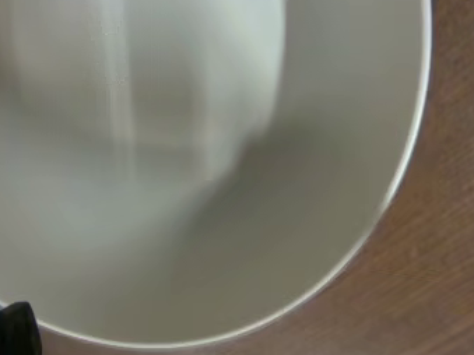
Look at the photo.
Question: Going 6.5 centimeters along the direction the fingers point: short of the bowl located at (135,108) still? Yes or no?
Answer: yes

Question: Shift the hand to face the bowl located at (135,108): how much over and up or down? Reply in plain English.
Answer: Relative to where the gripper currently aims, the bowl located at (135,108) lies 5 centimeters left and 1 centimeter up.

